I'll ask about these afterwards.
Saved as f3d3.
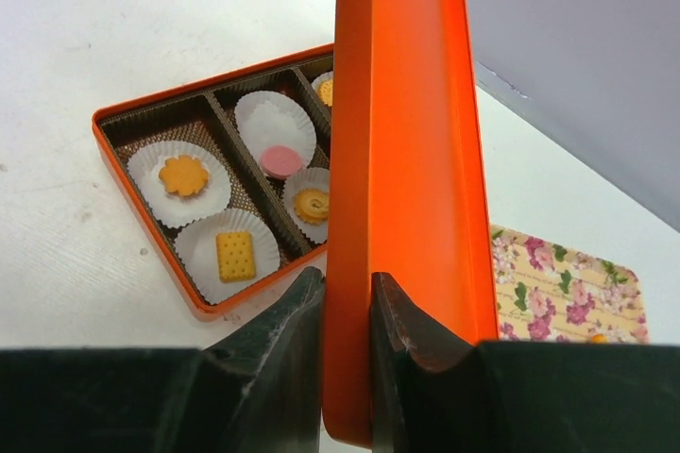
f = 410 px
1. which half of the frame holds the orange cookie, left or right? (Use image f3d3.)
Left
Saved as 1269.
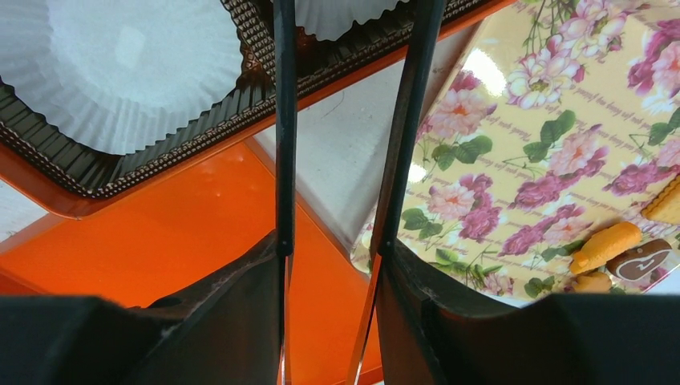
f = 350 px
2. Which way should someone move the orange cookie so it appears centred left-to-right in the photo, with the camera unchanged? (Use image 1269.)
Left
